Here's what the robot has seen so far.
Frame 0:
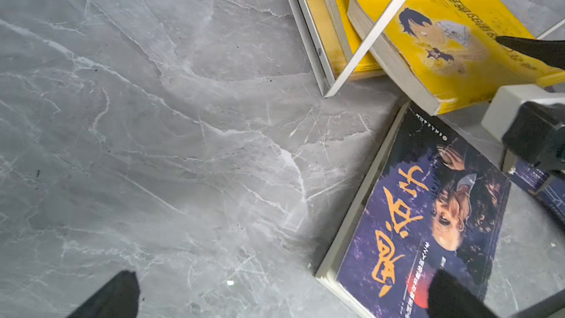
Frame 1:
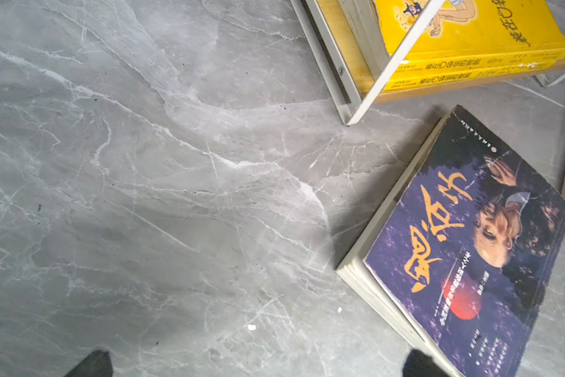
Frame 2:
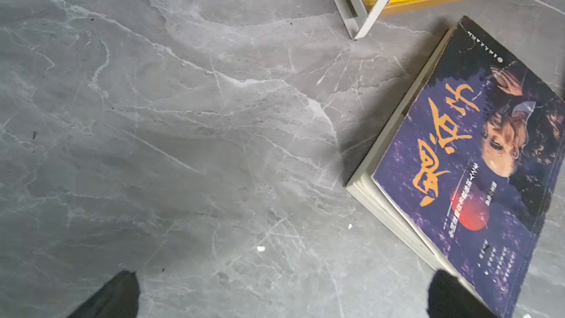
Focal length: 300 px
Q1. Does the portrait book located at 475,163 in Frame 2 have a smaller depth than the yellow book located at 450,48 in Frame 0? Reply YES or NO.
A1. YES

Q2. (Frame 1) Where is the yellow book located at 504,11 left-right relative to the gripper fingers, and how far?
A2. 0.248 metres right

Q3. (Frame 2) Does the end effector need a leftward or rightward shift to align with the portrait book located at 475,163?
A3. right

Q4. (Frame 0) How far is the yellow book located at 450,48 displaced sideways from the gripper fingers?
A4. 0.162 metres right

